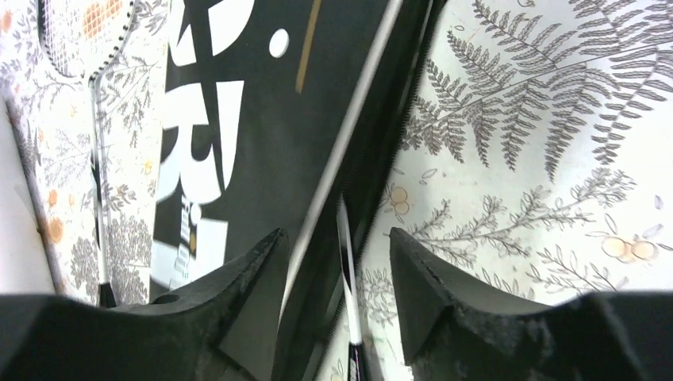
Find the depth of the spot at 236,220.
It's 232 mm away.
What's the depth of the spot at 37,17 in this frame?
420 mm, roughly.
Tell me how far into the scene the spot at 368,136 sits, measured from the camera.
Its depth is about 196 mm.
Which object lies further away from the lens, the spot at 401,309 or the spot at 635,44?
The spot at 635,44, by depth.
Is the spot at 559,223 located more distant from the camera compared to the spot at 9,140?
no
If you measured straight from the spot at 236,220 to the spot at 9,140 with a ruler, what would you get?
About 413 mm, straight-line.
